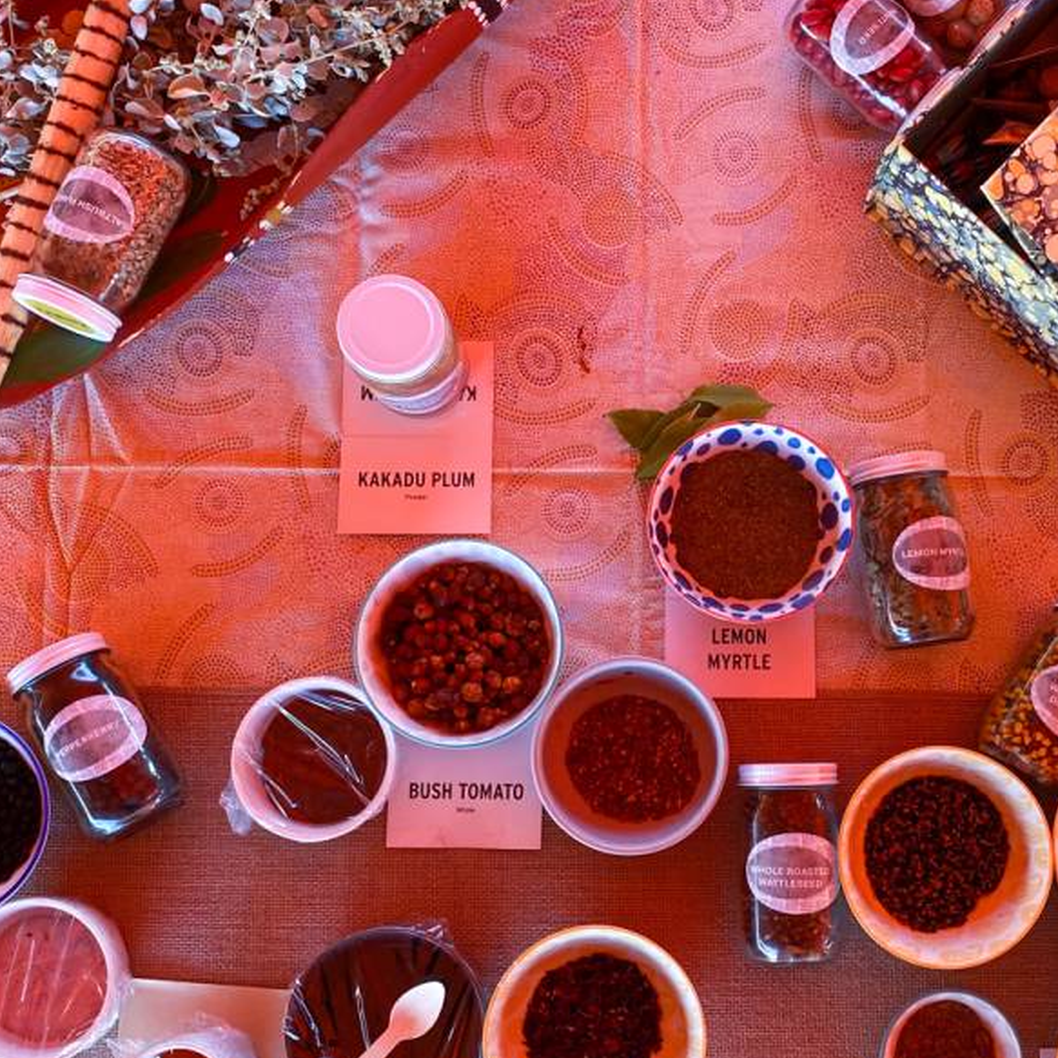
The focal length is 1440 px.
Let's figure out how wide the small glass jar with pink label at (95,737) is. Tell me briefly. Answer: roughly 52 mm
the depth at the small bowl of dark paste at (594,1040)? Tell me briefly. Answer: Close to 661 mm.
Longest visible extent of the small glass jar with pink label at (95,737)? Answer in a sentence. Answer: I'd put the small glass jar with pink label at (95,737) at 97 mm.
